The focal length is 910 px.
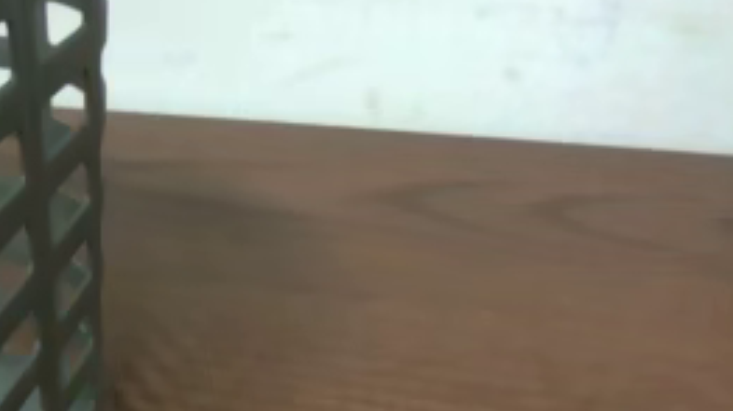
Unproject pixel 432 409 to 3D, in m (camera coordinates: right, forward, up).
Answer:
(0.026, 0.369, -0.084)

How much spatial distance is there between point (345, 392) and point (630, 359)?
0.423 feet

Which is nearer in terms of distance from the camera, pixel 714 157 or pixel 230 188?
pixel 230 188

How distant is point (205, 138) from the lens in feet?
1.951

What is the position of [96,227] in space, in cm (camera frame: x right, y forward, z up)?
(-7.4, 24.3, -0.6)

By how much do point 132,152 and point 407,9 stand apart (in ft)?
0.638

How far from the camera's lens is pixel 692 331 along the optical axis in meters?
0.426

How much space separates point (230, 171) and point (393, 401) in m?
0.229

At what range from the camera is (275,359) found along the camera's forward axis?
0.392 meters

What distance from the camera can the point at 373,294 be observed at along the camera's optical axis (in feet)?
1.447

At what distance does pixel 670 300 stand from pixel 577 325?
0.053 metres

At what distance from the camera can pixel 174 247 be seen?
1.552 feet

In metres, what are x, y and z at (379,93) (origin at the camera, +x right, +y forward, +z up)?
(0.007, 0.609, 0.073)

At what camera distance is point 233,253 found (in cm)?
47.0

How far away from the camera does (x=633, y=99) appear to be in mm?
590

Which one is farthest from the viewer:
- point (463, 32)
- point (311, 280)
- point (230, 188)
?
point (463, 32)

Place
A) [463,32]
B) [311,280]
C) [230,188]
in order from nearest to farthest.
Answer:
[311,280], [230,188], [463,32]

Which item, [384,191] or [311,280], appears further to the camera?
[384,191]

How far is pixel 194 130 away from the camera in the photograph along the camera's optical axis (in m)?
0.608

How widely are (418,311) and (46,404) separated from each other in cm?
22.4

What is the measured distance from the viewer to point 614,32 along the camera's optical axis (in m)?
0.575

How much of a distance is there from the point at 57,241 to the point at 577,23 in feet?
1.400

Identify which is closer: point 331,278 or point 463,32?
point 331,278
